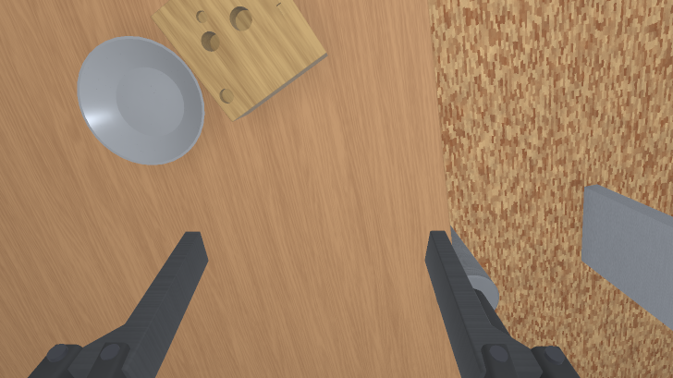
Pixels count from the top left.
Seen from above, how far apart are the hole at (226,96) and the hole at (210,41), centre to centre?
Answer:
About 5.5 centimetres
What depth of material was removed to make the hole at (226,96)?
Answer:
About 0.9 centimetres
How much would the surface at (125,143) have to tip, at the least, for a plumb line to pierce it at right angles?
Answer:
About 37 deg
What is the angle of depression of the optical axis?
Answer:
About 70 deg
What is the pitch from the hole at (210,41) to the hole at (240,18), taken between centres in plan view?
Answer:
About 3.9 centimetres
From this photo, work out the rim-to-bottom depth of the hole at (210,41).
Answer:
About 2.6 centimetres
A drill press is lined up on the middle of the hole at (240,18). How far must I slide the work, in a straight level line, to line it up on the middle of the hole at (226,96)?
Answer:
About 7.8 centimetres
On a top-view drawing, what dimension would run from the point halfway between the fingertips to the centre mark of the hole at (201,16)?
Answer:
About 17.5 centimetres
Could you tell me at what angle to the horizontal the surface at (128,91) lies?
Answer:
About 0 deg
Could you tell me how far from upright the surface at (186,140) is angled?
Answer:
About 54 deg
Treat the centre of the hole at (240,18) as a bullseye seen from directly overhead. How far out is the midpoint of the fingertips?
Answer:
About 14.9 centimetres
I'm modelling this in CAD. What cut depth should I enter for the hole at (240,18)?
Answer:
About 2.1 centimetres
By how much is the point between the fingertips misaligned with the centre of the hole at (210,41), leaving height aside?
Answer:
About 15.6 centimetres
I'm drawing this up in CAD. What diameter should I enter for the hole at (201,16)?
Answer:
About 1.1 centimetres
